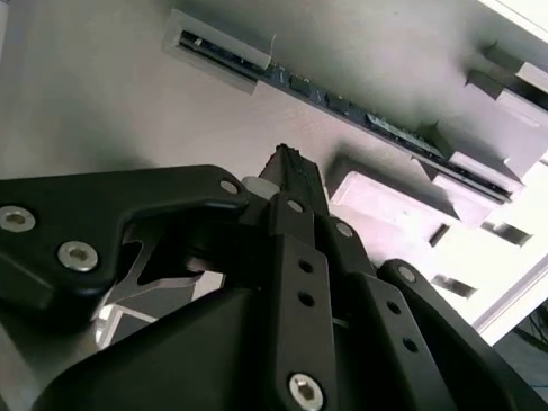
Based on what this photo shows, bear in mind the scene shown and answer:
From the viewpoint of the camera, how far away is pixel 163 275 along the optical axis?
108mm

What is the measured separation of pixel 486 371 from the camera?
0.318ft

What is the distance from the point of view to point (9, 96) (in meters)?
0.179

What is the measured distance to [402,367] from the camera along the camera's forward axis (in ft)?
0.261

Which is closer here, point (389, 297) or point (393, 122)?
point (389, 297)

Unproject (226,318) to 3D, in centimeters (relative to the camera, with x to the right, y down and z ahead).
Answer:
(-0.9, 2.1, 8.2)

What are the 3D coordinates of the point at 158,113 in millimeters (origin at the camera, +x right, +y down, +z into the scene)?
(-48, -38, 182)

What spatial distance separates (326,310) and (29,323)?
0.173 ft

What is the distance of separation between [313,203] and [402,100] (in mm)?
69

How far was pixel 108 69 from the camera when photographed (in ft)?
0.566

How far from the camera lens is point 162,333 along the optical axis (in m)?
0.072

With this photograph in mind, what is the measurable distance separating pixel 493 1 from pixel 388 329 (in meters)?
0.137

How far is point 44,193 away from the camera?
0.275 feet

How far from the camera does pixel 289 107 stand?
0.593 feet

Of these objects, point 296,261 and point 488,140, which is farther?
point 488,140

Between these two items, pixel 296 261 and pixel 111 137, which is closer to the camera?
pixel 296 261

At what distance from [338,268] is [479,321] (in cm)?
17.9

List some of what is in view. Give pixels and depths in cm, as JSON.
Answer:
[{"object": "tray", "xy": [124, 106], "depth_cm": 18.1}, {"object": "ram", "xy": [343, 106], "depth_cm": 16.5}]
